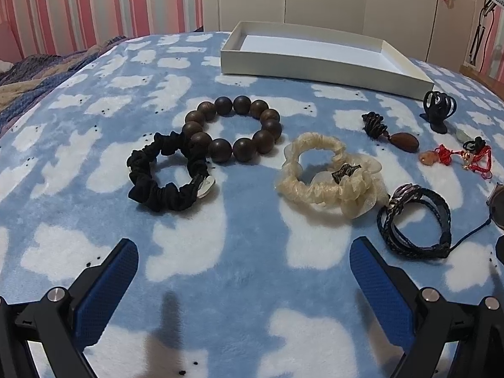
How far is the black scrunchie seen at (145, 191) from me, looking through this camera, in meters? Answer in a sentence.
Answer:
From the viewpoint of this photo, the black scrunchie seen at (145, 191) is 0.165 meters away.
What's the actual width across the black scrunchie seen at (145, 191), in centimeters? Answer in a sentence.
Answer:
From the image, the width of the black scrunchie seen at (145, 191) is estimated at 5.8 centimeters.
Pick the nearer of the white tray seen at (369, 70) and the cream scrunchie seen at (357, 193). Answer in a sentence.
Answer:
Of the white tray seen at (369, 70) and the cream scrunchie seen at (357, 193), the lower depth value goes to the cream scrunchie.
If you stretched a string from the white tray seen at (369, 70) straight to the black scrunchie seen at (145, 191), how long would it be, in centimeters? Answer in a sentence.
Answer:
The vector from the white tray seen at (369, 70) to the black scrunchie seen at (145, 191) has a length of 32.2 centimeters.
